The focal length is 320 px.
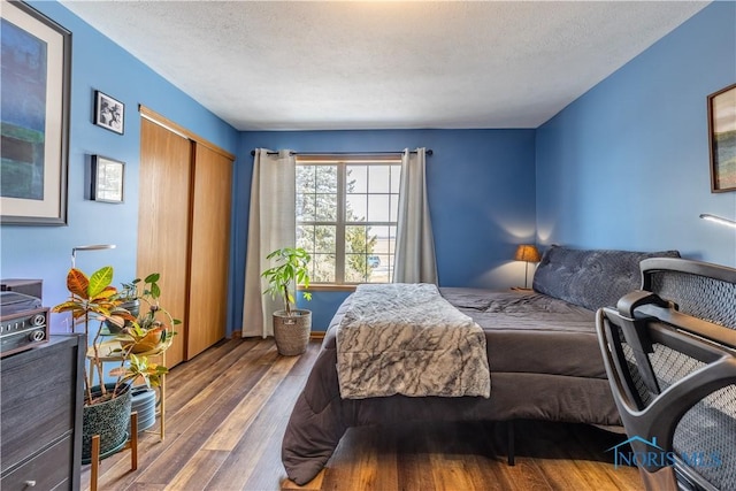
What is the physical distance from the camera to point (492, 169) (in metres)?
3.71

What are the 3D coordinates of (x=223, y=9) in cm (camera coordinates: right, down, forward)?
(-79, -130, 177)

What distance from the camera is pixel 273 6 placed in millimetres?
1739

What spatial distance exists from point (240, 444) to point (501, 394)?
1.44 meters

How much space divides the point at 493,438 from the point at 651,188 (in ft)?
6.19

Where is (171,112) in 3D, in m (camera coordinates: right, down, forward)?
(-1.64, -1.12, 2.70)

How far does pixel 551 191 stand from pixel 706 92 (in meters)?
1.70

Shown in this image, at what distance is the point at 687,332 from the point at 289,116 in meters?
3.49

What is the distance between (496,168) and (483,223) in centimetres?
65

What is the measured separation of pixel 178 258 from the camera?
288cm

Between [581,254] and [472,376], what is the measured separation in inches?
63.2

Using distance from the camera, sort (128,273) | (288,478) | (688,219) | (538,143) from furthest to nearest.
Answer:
(538,143)
(128,273)
(688,219)
(288,478)

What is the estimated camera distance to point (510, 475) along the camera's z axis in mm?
1572

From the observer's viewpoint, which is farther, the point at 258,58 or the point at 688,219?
the point at 258,58

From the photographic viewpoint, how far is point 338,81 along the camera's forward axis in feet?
8.54

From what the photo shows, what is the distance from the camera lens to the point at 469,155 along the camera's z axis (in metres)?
3.72

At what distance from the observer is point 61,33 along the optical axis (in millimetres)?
1714

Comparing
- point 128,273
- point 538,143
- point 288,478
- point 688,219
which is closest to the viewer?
point 288,478

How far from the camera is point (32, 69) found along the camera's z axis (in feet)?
5.12

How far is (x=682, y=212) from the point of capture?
6.15ft

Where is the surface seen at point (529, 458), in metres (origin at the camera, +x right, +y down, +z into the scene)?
(0.85, 1.12, 1.70)

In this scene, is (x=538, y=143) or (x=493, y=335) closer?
(x=493, y=335)

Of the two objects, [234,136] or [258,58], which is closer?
[258,58]
